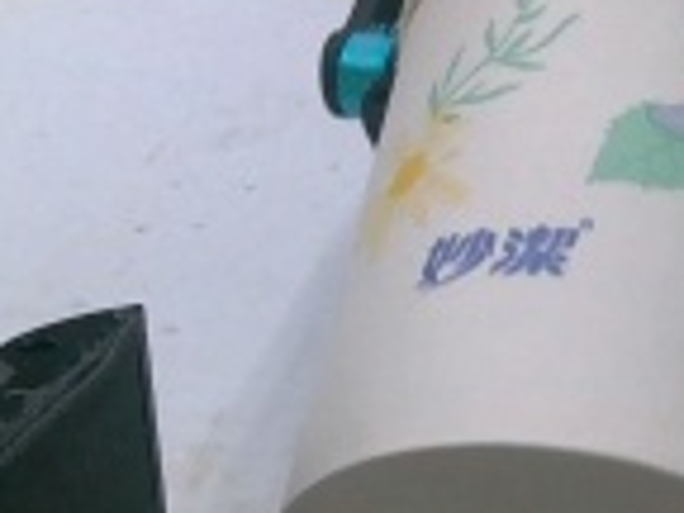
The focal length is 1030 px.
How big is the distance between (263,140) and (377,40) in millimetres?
232

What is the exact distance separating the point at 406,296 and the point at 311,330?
0.211 metres

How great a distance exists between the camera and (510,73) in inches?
5.12

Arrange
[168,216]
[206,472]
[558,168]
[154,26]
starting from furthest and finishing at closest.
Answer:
[154,26] > [168,216] > [206,472] > [558,168]

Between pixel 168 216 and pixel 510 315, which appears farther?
pixel 168 216

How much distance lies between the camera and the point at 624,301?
0.332 feet

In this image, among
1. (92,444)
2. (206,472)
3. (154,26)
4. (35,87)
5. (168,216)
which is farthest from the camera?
(154,26)

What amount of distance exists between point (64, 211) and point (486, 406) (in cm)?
30.4

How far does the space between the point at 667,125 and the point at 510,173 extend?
0.065 ft

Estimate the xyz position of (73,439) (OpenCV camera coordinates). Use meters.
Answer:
(-0.022, 0.015, 0.087)

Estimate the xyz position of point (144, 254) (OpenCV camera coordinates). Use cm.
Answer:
(-6.4, 0.0, 35.6)

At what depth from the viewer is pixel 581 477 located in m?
0.092

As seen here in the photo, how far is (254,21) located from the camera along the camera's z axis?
0.500m

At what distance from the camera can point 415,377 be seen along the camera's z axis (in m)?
0.102

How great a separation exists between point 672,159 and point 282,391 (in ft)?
0.651

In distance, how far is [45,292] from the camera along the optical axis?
34.1 cm

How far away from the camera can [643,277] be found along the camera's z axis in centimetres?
10.3

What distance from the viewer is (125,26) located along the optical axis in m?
0.498

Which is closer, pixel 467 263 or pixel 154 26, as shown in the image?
pixel 467 263

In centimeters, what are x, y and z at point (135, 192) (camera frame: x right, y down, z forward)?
(-7.3, -2.2, 38.6)

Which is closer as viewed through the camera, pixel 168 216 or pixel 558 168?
pixel 558 168

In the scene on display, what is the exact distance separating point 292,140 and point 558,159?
0.301m

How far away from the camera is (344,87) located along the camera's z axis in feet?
0.601
